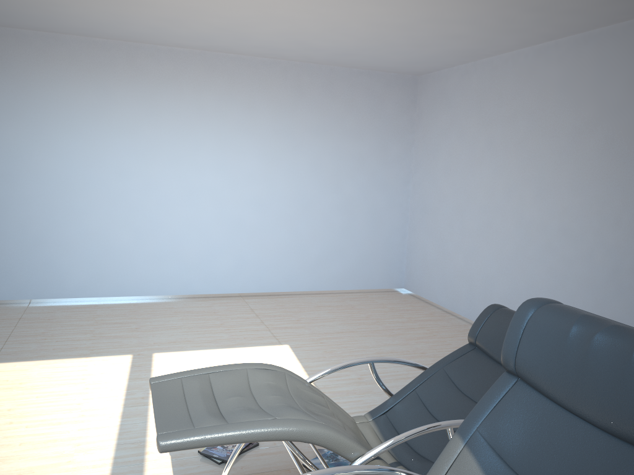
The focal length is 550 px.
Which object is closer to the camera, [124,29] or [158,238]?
[124,29]

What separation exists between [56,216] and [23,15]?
2081mm

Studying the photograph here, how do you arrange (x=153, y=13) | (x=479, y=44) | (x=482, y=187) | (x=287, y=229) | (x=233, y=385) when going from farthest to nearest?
(x=287, y=229), (x=482, y=187), (x=479, y=44), (x=153, y=13), (x=233, y=385)

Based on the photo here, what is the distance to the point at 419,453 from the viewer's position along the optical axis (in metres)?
2.58

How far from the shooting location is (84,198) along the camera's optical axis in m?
6.16

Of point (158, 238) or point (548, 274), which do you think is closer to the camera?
point (548, 274)

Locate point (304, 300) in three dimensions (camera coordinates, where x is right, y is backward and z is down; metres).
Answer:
(-0.15, -6.89, 0.79)

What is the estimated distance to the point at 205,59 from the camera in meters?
6.39

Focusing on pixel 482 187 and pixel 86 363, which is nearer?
pixel 86 363

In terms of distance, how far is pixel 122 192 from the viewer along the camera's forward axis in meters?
6.28

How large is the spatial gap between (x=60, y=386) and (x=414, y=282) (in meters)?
4.70

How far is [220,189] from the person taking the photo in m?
6.65

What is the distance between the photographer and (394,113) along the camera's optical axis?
7.27 m

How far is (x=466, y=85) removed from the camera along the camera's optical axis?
249 inches

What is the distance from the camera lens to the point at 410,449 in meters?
2.63

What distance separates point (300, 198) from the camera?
7.01 m

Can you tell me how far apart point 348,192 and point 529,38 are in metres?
2.95

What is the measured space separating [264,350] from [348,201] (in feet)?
9.39

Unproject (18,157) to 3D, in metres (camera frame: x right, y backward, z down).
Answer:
(-3.20, -5.89, -0.86)

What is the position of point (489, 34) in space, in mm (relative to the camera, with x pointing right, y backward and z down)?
(1559, -4964, -1833)

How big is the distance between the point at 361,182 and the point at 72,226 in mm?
3558

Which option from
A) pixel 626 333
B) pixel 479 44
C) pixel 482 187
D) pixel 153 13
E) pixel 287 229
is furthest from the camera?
pixel 287 229

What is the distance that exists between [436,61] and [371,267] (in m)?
2.78
